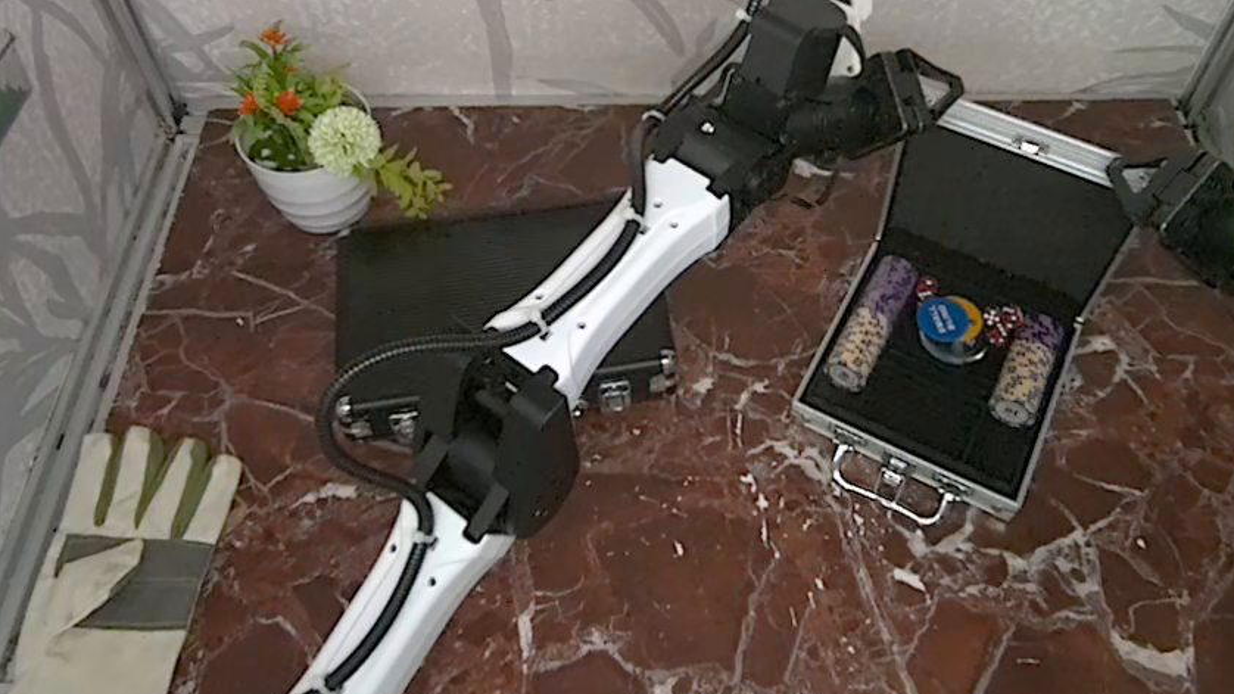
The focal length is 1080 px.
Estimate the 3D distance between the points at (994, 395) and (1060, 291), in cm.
11.9
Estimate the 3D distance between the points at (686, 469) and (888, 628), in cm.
20.9
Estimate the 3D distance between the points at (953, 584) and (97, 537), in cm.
71.0
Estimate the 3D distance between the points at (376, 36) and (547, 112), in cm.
20.7
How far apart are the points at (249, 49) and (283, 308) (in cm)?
25.3
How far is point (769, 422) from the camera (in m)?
0.98
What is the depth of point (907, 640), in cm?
85.8
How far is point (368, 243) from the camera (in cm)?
108.7
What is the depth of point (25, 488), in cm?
99.3
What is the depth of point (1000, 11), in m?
1.19
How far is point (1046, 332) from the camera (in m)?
0.99
